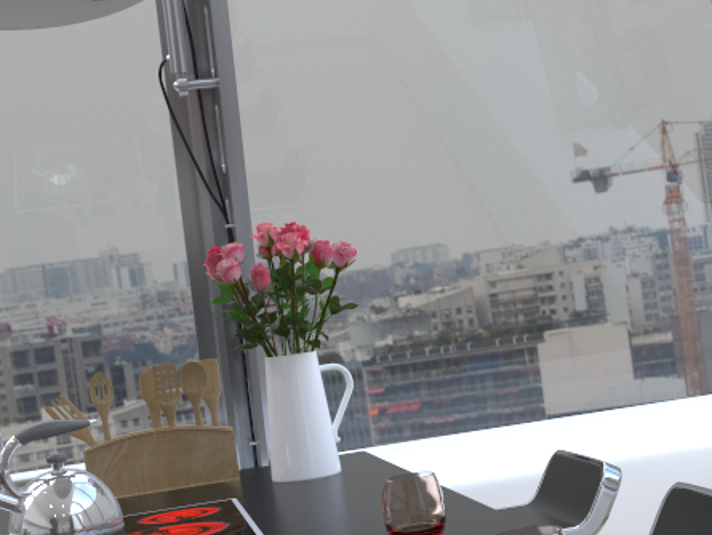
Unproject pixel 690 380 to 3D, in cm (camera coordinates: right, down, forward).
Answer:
(123, 41, 513)

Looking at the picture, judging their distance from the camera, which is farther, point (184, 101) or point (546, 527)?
point (184, 101)

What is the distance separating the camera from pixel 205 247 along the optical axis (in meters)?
4.54

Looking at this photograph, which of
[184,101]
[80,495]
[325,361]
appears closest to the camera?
[80,495]

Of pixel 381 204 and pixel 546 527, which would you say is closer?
pixel 546 527

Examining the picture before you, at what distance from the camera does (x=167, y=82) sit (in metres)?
4.51

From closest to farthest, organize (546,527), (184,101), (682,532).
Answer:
1. (546,527)
2. (682,532)
3. (184,101)

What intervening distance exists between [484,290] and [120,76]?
4.59 ft

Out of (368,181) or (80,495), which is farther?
(368,181)

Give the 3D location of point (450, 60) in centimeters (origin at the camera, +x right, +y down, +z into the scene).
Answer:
(31, -68, 468)

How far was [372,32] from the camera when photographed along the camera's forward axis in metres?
4.61

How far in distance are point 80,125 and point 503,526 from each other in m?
2.68

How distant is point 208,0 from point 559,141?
4.29ft

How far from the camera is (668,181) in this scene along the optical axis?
493cm

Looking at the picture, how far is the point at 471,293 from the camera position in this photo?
4889mm

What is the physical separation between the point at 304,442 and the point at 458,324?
69.7 inches

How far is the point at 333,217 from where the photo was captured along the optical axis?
473cm

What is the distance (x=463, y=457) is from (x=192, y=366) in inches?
58.0

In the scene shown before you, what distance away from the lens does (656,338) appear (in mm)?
5066

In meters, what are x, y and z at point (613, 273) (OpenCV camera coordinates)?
(0.91, 0.02, 4.97)

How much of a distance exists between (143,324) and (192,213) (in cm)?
40

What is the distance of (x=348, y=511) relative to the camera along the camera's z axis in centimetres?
262

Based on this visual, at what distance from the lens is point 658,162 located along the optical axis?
491 centimetres
